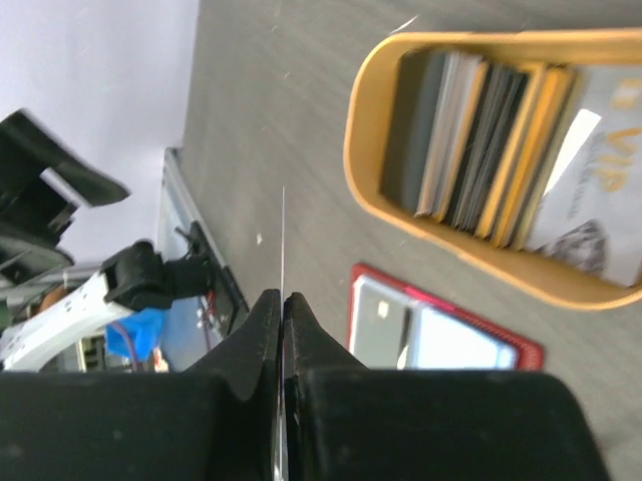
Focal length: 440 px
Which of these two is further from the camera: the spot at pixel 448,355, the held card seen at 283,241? Farther: the held card seen at 283,241
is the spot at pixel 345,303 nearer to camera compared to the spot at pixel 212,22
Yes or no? yes
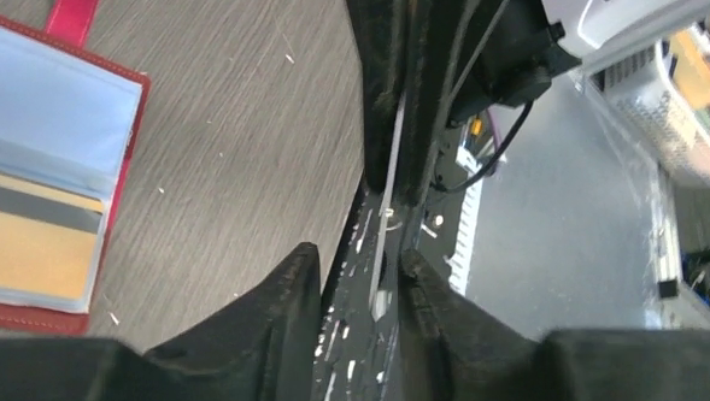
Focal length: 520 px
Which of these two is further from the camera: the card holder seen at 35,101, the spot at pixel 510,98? Farther: the spot at pixel 510,98
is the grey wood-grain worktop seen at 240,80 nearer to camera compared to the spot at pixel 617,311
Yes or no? yes
